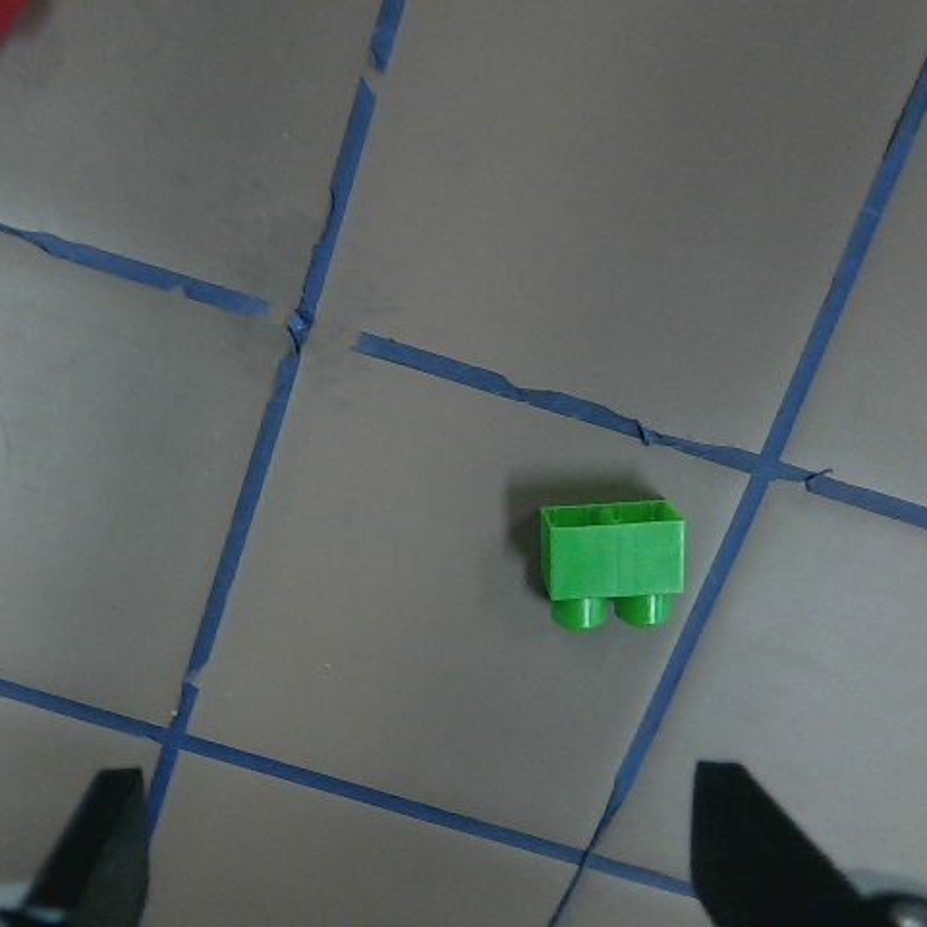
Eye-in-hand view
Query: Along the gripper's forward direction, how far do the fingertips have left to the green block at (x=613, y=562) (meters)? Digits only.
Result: 0.261
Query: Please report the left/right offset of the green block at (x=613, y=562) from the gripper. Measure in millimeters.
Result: 111 to the right
